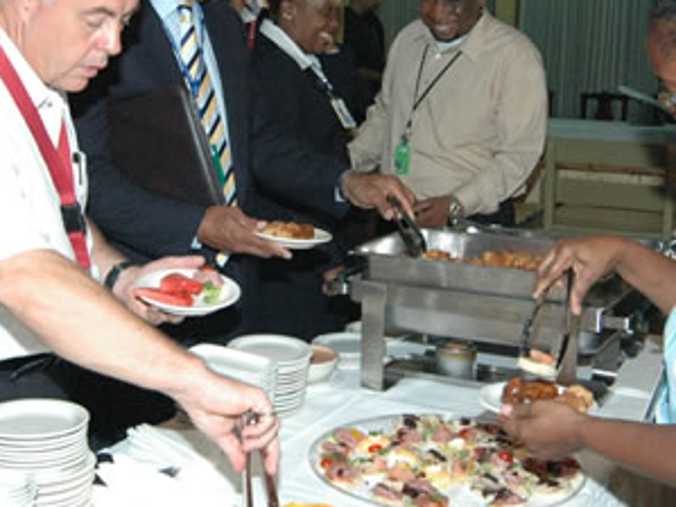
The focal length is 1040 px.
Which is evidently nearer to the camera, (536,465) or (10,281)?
(10,281)

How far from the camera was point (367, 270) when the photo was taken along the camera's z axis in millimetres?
1936

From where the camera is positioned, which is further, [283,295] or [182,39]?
[283,295]

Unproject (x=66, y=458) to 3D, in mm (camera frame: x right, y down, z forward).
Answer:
(-346, 260, 1340)

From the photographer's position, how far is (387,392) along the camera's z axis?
1935 mm

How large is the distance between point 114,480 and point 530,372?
770mm

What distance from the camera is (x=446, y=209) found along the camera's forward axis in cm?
279

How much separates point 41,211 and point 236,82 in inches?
38.9

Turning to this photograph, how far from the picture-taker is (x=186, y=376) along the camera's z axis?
1.23 m

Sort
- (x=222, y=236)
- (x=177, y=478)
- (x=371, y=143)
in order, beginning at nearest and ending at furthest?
(x=177, y=478) → (x=222, y=236) → (x=371, y=143)

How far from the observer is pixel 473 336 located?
1871mm

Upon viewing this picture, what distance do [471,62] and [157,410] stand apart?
1513 mm

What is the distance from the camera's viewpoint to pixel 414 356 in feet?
6.92

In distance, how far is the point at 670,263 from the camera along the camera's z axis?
162 cm

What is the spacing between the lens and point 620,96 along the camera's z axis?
9072 millimetres

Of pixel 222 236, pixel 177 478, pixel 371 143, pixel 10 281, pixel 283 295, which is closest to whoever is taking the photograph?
pixel 10 281

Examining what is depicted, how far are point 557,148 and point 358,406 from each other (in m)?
4.73

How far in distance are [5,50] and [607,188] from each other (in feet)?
17.9

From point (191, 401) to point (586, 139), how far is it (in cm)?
533

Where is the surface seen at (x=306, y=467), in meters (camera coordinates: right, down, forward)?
(-0.05, 0.32, 1.58)

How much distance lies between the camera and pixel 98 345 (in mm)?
1214

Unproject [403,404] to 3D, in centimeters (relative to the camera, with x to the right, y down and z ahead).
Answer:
(12, 26, 188)

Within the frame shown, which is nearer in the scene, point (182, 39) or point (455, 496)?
point (455, 496)
